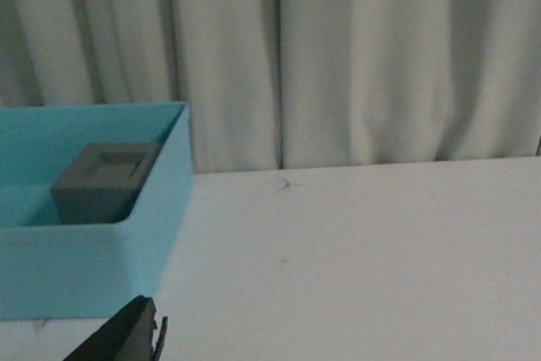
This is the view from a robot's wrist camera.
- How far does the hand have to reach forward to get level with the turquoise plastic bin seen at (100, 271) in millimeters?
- 252mm
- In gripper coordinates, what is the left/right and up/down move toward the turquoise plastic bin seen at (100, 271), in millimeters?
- left: 171mm; down: 204mm
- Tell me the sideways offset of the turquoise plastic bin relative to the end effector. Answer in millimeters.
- left: 171mm
